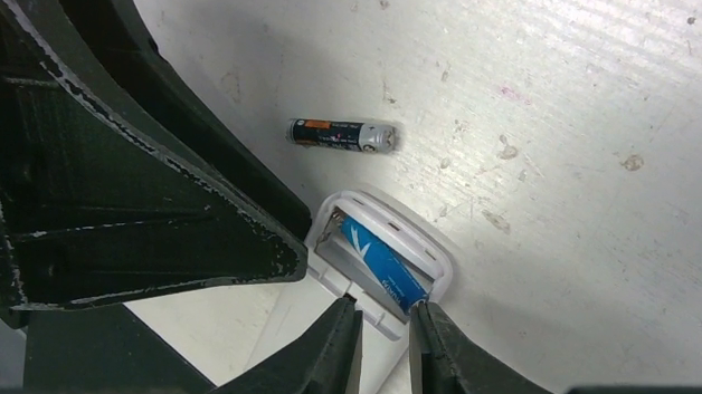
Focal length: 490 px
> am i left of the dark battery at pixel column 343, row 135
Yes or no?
no
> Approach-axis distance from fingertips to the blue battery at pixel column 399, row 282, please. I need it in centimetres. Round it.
2 cm
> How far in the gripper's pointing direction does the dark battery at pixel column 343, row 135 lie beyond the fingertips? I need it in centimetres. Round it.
6 cm
